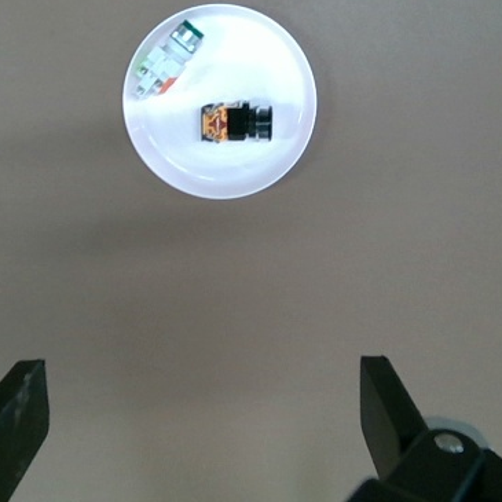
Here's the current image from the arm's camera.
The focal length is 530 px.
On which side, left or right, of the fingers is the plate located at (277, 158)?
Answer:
right
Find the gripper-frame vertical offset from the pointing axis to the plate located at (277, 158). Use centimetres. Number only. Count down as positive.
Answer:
-3.3
